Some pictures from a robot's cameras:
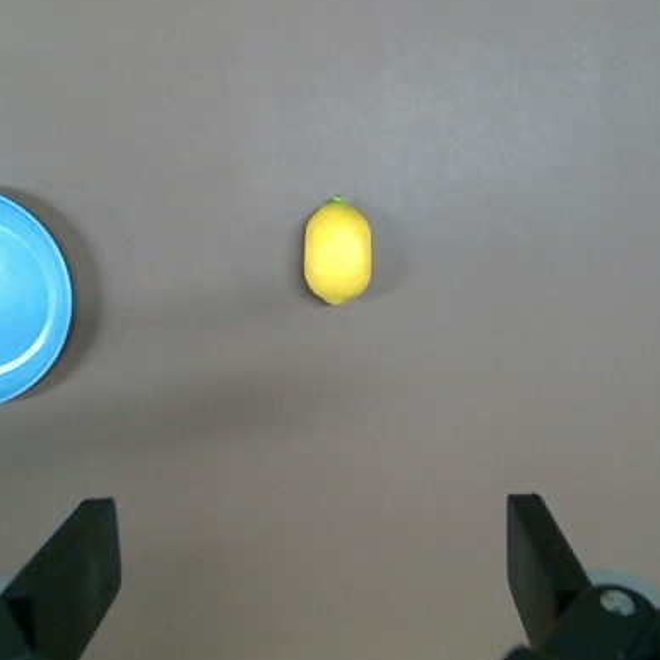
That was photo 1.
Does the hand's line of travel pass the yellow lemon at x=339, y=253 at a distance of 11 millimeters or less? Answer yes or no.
no
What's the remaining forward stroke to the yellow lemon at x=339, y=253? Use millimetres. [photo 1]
393 millimeters
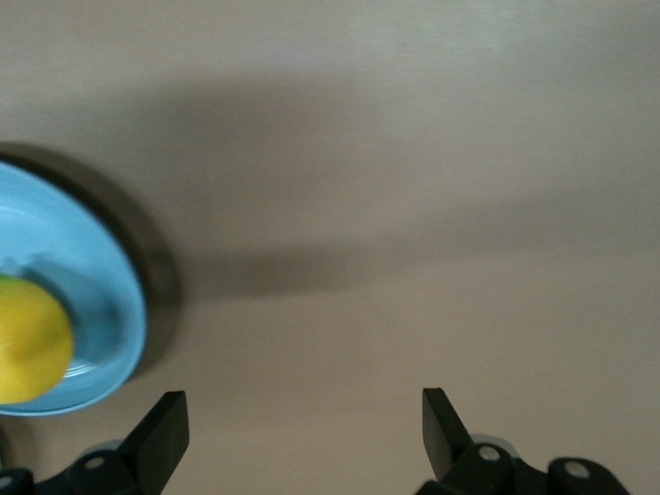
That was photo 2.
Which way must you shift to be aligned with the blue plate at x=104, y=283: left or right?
left
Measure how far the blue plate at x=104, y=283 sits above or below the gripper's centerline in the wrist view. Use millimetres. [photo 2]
22 millimeters up
